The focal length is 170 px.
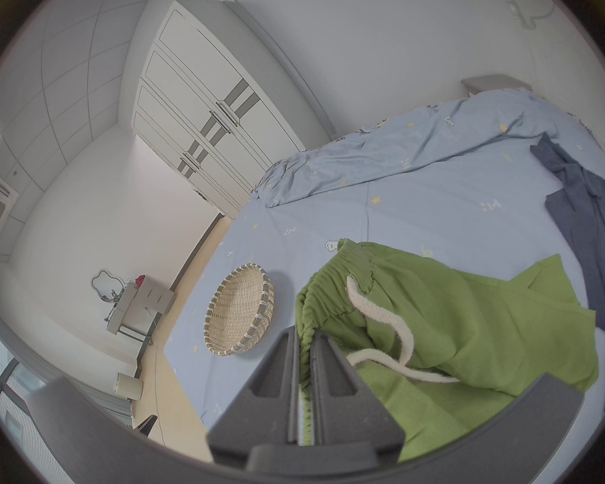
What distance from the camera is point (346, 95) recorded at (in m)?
1.11

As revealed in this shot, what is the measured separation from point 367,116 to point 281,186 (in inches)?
39.88

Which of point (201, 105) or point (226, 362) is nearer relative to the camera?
point (226, 362)

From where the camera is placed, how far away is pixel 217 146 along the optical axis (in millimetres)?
1256

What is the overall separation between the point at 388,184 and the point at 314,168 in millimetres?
415

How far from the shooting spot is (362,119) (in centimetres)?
124.6

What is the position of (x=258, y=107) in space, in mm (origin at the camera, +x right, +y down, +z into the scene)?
(-285, -867, 937)

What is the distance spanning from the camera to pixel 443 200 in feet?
1.10

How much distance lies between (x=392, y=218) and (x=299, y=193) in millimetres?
499

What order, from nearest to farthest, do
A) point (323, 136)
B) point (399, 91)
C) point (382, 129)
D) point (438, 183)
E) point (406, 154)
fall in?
1. point (438, 183)
2. point (406, 154)
3. point (382, 129)
4. point (399, 91)
5. point (323, 136)

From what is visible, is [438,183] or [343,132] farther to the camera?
[343,132]

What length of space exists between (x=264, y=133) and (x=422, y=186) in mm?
1102

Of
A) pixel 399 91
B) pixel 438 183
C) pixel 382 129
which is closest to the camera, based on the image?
pixel 438 183

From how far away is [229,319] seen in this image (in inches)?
21.68

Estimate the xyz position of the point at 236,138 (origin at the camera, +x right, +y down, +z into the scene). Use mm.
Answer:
(-508, -796, 1174)

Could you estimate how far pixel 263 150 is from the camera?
1226 mm

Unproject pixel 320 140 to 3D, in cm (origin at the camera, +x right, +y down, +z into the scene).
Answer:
(15.0, -83.5, 131.8)

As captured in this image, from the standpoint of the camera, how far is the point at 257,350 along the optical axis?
0.46 meters

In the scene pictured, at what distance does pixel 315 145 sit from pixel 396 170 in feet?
3.08

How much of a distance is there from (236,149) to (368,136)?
1.07m

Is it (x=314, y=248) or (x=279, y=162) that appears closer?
(x=314, y=248)

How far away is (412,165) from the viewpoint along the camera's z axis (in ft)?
1.49

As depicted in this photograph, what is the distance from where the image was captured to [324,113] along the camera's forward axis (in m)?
1.29
